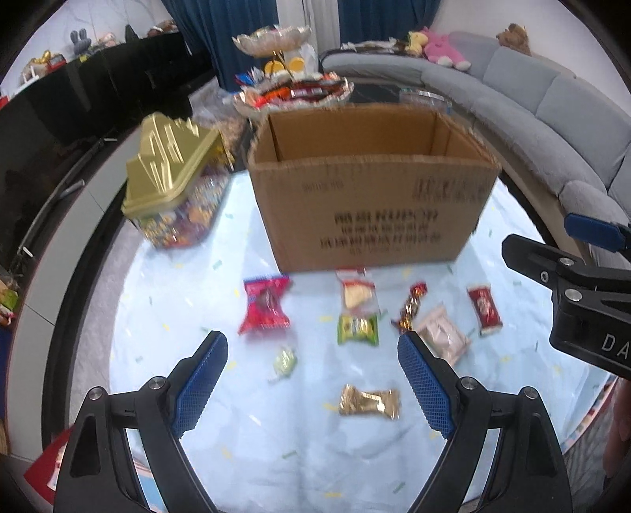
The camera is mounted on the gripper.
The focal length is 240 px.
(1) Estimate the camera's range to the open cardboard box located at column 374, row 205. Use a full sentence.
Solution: As far as I can tell, the open cardboard box located at column 374, row 205 is 205 mm from the camera.
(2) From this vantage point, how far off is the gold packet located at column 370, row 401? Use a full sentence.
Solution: From the lens, the gold packet located at column 370, row 401 is about 203 mm away.
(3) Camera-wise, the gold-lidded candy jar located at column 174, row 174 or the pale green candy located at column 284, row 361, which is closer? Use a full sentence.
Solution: Looking at the gold-lidded candy jar located at column 174, row 174 and the pale green candy located at column 284, row 361, the camera sits closer to the pale green candy.
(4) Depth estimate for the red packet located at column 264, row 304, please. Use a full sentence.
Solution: The z-distance from the camera to the red packet located at column 264, row 304 is 251 mm.
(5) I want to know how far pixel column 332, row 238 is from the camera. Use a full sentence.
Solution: Pixel column 332, row 238 has a depth from the camera of 242 mm.
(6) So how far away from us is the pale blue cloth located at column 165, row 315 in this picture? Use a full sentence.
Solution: Measured from the camera, the pale blue cloth located at column 165, row 315 is 280 mm away.
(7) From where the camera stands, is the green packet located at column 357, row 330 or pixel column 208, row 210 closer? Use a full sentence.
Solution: In this photo, of the green packet located at column 357, row 330 and pixel column 208, row 210, the one closer to the camera is the green packet located at column 357, row 330.
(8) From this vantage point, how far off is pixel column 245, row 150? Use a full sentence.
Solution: As far as I can tell, pixel column 245, row 150 is 511 mm from the camera.
